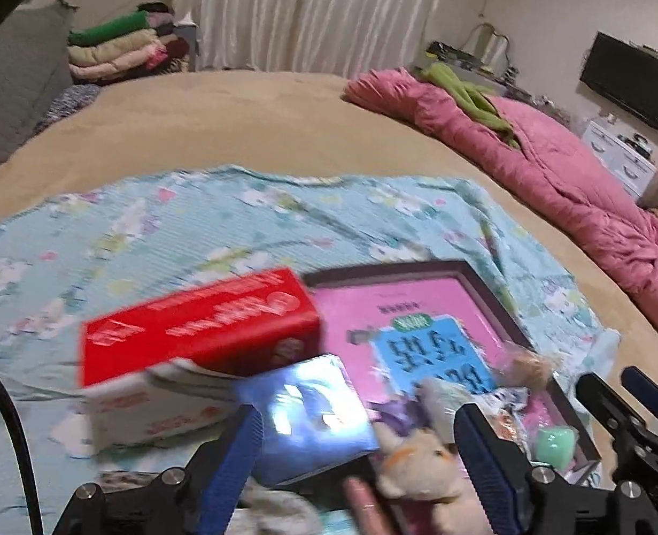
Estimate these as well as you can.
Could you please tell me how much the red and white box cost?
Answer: Sorry, the photo can't show its price.
What distance separates the pink tray at [418, 307] from the camera? Use centimeters. A rough figure will do. Spell it out.
Answer: Thirty-five centimetres
Distance, the pink tray at [418, 307] to the motion-blurred blue box at [311, 420]? Use centimeters. A rough figure will do. Spell it out.
Answer: Twenty-one centimetres
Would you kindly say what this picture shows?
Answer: It shows gripper jaws over a bed where boxes, a tray and assorted small items lie on a light blue patterned cloth.
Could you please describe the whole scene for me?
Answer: A bed with a tan cover has a light blue patterned cloth spread on it, holding a red and white box, a shiny blue box, a dark-rimmed tray with a pink base and a jumble of small items, including what looks like a soft toy. Black and blue gripper jaws reach in from the bottom and right edges. Behind them are a pink quilted cover, a stack of folded fabrics, a pale curtain and a dark screen on the wall.
